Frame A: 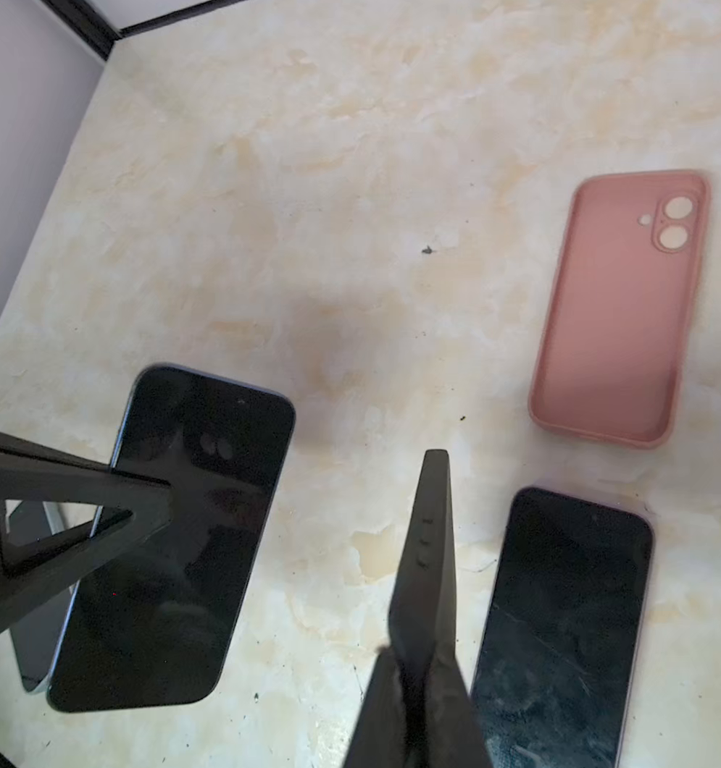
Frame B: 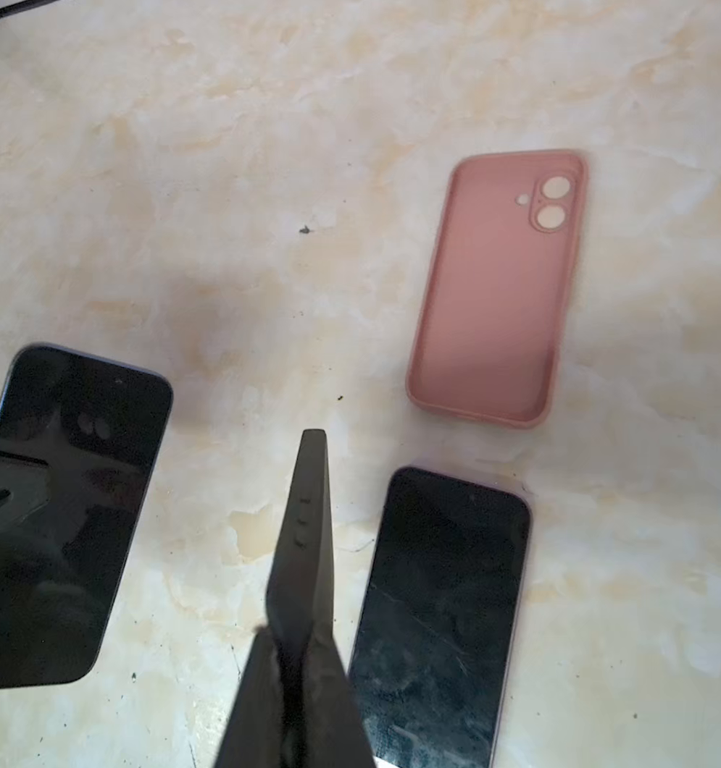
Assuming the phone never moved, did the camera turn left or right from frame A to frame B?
right
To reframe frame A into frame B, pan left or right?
right
